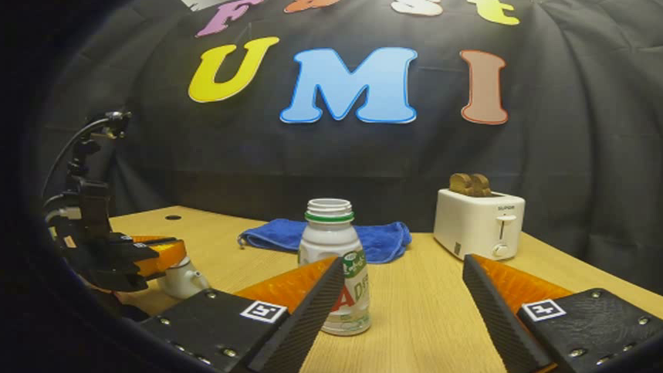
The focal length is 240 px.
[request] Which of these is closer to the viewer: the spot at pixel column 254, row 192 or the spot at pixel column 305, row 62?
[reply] The spot at pixel column 305, row 62.
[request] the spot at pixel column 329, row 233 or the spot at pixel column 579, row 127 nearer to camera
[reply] The spot at pixel column 329, row 233.
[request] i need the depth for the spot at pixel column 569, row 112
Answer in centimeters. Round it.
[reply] 40 centimetres.
